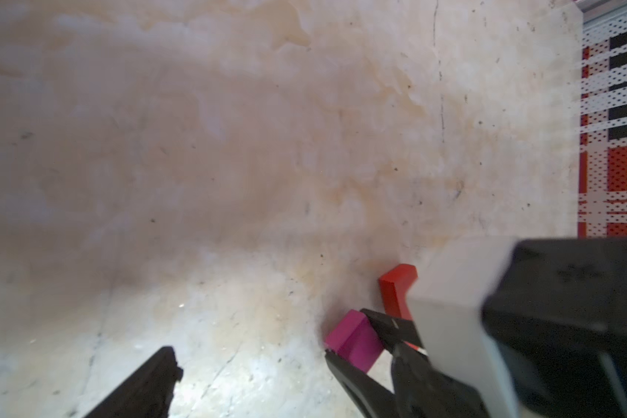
<question>The distance from the gripper fingertips to the red-orange block located at (398, 286) is what in centimeters? Roughly is fine.</question>
<answer>13</answer>
<question>The distance from the gripper fingertips to the held magenta block located at (350, 338) is what in centimeters? Roughly is fine.</question>
<answer>8</answer>
